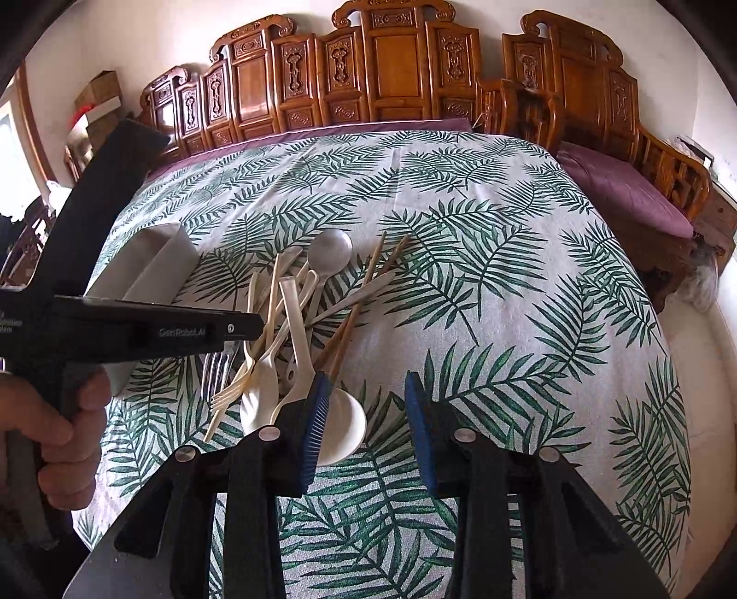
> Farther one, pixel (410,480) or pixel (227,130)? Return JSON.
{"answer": "pixel (227,130)"}
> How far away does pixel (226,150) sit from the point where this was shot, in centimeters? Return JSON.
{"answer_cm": 109.8}
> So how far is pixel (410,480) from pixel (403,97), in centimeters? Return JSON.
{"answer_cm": 127.0}
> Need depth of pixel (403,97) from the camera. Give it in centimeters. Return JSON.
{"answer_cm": 93.2}
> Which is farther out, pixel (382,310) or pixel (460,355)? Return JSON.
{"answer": "pixel (382,310)"}
